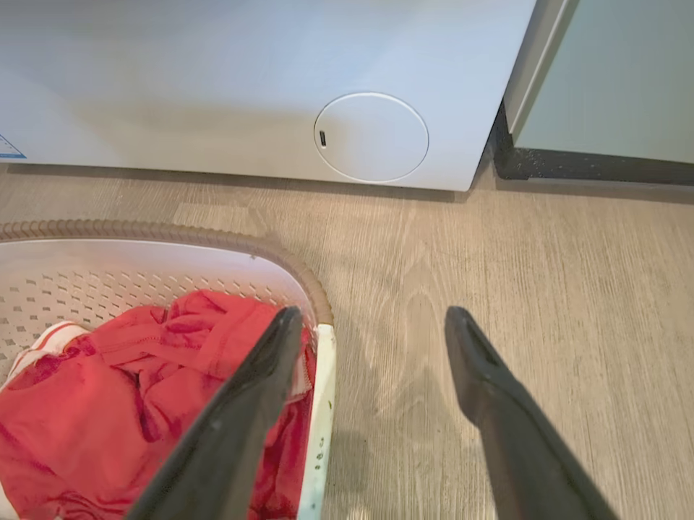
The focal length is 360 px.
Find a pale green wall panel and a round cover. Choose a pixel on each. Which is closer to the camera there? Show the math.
Pale green wall panel: at (687, 79), depth ≈ 27.3 cm
Round cover: at (371, 136), depth ≈ 33.9 cm
Depths: 27.3 < 33.9
Closer: pale green wall panel
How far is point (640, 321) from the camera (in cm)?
36.1
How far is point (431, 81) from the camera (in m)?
0.282
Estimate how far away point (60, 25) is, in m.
0.260
